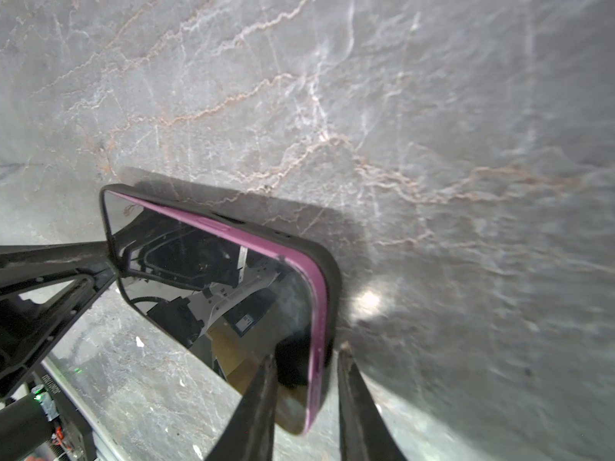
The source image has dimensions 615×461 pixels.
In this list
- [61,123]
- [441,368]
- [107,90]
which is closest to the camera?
[441,368]

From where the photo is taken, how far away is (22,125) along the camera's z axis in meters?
0.220

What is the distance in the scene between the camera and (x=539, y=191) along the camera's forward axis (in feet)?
0.203

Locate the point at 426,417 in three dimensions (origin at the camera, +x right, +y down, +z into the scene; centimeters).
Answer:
(4.0, 6.0, 9.2)

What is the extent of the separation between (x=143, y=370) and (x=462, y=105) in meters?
0.257

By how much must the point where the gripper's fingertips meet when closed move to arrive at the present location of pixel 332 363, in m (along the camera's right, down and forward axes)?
(0.012, 0.002, 0.010)

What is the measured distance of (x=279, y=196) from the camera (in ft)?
0.328

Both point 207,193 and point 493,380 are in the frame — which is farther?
point 207,193

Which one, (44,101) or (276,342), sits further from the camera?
(44,101)

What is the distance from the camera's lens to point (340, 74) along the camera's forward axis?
78 mm

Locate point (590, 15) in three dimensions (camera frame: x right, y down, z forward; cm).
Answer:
(5.7, -4.1, 5.1)

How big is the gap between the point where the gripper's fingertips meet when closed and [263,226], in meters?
0.053

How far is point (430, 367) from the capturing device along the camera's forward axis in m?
0.086

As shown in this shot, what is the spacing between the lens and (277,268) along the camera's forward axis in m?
0.090

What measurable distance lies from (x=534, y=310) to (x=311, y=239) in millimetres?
66

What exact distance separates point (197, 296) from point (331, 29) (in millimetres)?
113

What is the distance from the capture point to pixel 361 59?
74 mm

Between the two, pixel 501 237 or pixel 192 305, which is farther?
pixel 192 305

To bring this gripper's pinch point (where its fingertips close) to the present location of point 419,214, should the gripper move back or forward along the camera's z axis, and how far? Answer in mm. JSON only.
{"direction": "back", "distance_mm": 20}

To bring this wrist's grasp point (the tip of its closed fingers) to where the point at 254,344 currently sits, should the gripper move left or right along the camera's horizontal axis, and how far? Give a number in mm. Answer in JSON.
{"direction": "left", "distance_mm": 20}

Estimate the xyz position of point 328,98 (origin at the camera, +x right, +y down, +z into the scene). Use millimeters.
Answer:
(7, -40, 82)

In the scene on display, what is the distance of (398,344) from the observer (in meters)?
0.090

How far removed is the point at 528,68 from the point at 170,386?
0.240 m

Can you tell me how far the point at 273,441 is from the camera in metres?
0.089

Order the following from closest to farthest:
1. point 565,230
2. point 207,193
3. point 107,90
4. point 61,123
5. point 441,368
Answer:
1. point 565,230
2. point 441,368
3. point 207,193
4. point 107,90
5. point 61,123

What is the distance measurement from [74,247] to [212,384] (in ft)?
0.366

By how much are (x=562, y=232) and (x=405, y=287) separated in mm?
40
